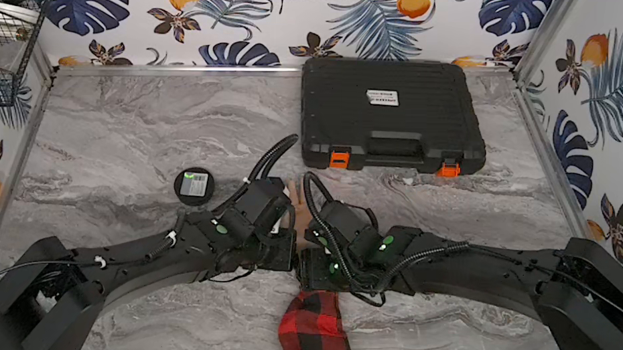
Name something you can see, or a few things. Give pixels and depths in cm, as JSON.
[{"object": "black plastic tool case", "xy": [407, 115], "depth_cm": 106.5}]
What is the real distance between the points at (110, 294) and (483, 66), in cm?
112.1
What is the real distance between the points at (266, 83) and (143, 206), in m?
0.422
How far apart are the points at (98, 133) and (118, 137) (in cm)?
5.0
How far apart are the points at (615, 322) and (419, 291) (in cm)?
19.8
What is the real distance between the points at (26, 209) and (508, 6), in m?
1.135
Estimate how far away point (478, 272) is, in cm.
53.6
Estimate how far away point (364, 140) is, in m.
1.016
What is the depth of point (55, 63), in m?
1.279
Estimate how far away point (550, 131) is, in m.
1.172
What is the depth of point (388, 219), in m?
0.995
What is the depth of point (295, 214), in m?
0.706
